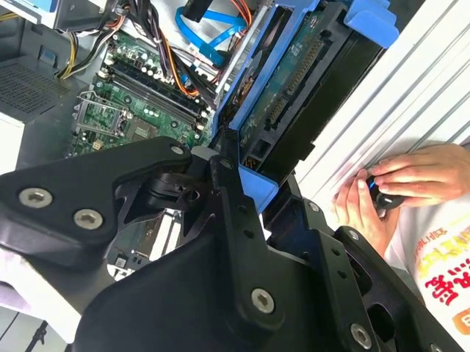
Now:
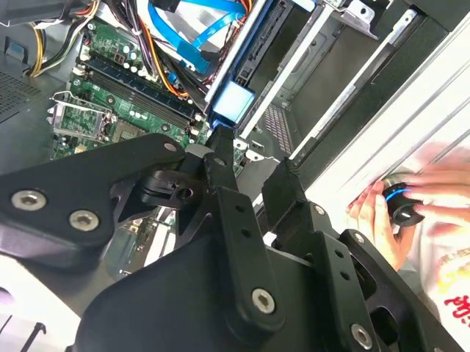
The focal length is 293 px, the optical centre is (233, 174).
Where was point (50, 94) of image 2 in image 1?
[77, 93]
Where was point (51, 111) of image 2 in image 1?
[77, 107]
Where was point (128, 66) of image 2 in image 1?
[146, 70]
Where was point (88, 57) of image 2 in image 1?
[112, 62]
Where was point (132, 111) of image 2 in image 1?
[146, 109]
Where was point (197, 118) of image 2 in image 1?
[203, 115]
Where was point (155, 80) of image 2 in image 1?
[168, 81]
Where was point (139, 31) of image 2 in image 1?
[160, 40]
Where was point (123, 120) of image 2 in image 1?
[137, 117]
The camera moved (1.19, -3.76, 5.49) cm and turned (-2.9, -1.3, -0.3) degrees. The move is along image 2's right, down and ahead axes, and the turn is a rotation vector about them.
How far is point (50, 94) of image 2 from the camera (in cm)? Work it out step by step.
Same point in image 1: (77, 93)
Lens distortion: small
With the camera's turn undone = (77, 93) rotated by (2.9, 1.3, 0.3) degrees = (84, 77)
Shift in x = 84 - 50 = 34 px
Pixels from centre = 84 - 233 = -149 px
Depth = (focal length * move right - pixels from centre * move ahead) / shift = (293 * 1.19 - (-149) * 5.49) / 34 = (348.67 - (-818.01)) / 34 = 1166.68 / 34 = 34.3 cm
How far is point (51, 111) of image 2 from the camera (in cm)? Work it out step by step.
Same point in image 1: (77, 107)
Lens distortion: small
With the camera's turn undone = (77, 107) rotated by (2.9, 1.3, 0.3) degrees = (84, 91)
Shift in x = 84 - 51 = 33 px
Pixels from centre = 84 - 233 = -149 px
Depth = (focal length * move right - pixels from centre * move ahead) / shift = (293 * 1.19 - (-149) * 5.49) / 33 = (348.67 - (-818.01)) / 33 = 1166.68 / 33 = 35.4 cm
